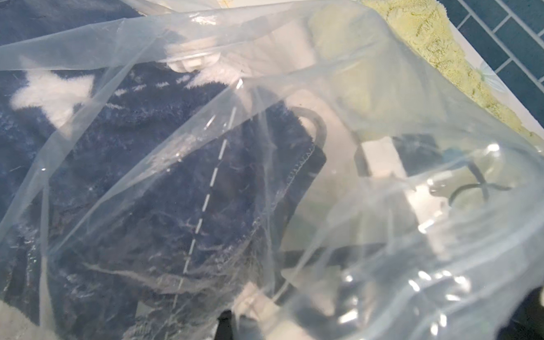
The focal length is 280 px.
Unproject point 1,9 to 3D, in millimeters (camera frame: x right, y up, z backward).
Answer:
(-176, 98, -154)

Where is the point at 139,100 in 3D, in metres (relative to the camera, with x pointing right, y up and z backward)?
(-0.077, 0.038, -0.151)

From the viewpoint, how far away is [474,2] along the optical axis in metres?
0.612

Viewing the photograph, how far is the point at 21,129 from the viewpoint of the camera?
0.128 m

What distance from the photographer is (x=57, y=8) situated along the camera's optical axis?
0.166 meters

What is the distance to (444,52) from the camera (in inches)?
20.44

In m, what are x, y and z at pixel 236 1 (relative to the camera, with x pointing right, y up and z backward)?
(-0.062, 0.270, -0.459)

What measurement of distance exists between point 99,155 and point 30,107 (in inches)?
1.86

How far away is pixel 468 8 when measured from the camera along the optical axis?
2.043ft

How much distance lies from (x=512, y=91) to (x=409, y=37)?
243 millimetres

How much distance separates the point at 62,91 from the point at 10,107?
0.085 ft

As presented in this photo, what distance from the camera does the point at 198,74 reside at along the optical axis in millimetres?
173

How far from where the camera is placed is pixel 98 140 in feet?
0.446

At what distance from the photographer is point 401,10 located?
55.4 cm

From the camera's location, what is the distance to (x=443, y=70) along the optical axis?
0.496 metres

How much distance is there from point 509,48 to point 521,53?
2.1cm
